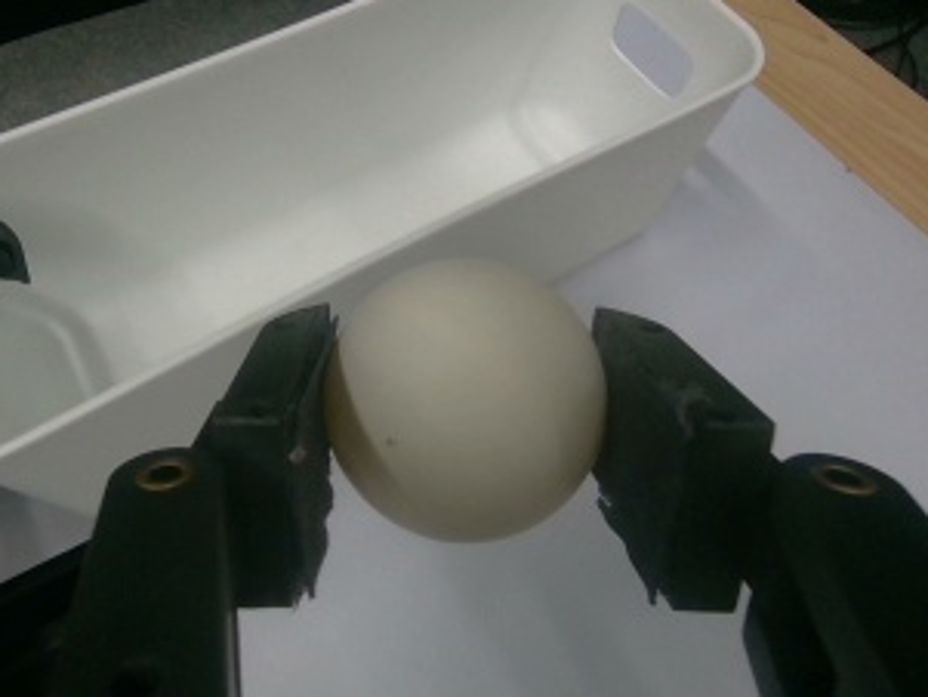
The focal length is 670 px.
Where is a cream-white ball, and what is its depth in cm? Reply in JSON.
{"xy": [460, 399], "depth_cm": 8.2}
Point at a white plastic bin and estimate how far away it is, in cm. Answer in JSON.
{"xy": [251, 189], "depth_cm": 27.1}
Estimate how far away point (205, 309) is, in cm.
28.1
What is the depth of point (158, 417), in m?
0.18
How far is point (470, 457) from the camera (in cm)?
8.2
